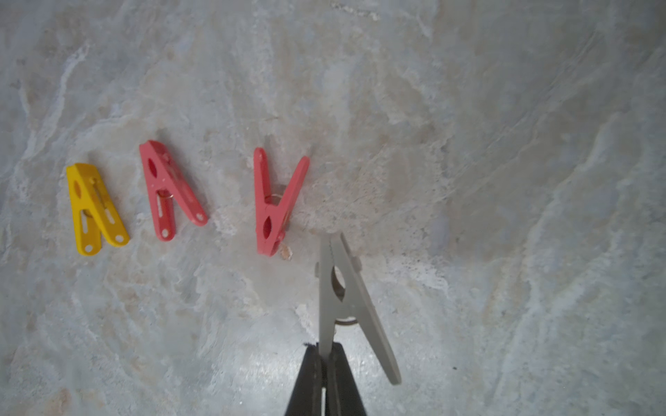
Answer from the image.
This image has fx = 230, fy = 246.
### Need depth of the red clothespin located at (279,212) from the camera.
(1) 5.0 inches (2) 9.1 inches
(1)

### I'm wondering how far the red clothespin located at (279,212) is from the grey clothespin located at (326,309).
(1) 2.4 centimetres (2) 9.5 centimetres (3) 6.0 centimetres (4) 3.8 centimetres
(3)

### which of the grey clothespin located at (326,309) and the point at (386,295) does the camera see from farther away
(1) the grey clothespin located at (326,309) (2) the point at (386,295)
(2)

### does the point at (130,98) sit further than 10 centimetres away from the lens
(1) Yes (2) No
(1)

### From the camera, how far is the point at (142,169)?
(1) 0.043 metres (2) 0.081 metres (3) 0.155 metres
(3)

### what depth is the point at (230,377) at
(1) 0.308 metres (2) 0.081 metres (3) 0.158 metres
(3)

